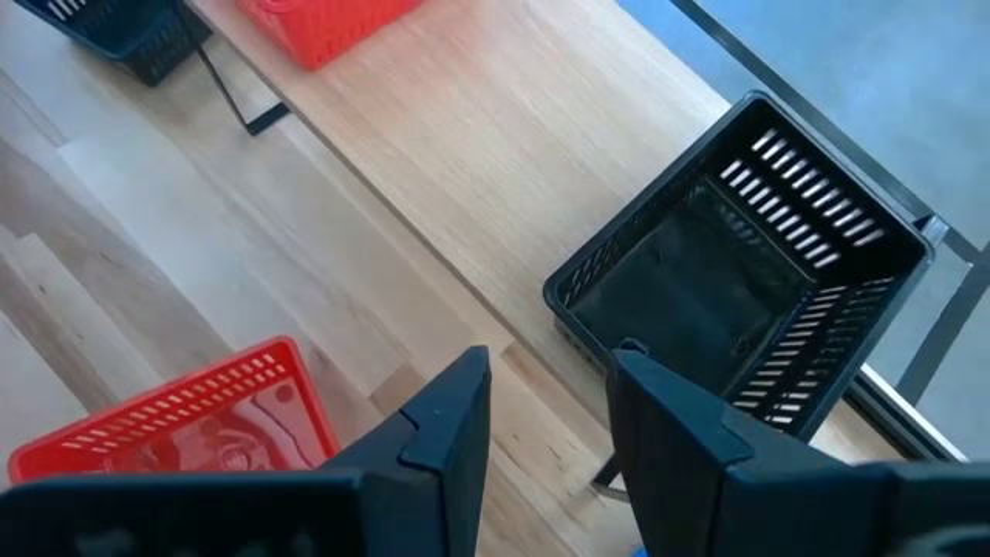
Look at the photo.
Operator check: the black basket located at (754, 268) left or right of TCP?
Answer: right
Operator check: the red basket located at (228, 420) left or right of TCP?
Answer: left
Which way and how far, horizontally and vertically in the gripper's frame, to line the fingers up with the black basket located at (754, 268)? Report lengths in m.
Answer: right 0.125 meters, down 0.033 meters
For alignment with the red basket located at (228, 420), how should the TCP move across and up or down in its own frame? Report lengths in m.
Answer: left 0.195 meters, down 0.149 meters
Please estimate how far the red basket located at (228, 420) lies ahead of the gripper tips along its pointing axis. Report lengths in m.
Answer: about 0.183 meters
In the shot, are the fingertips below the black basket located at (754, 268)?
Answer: yes
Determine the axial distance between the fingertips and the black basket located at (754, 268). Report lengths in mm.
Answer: about 160 millimeters
